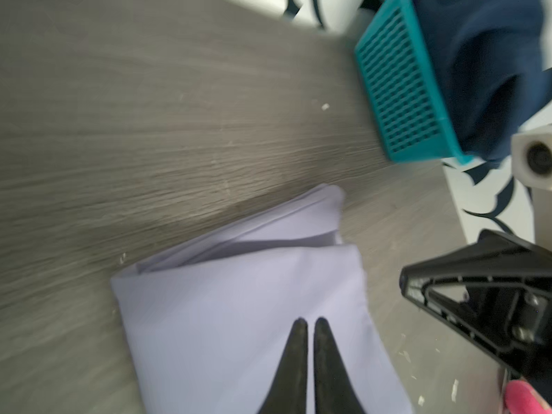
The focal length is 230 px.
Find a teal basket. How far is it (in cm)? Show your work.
Position in the image: (417, 134)
Edge pixels: (370, 102), (434, 78)
Apparent size = sqrt((434 - 370)**2 + (102 - 78)**2) = 68 px
Physical size ~ 10.2 cm
Depth = focal length * physical size / apparent size = 230 * 10.2 / 68 = 34.5 cm
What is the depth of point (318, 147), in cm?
28.9
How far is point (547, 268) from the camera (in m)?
0.128
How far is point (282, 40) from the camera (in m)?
0.290
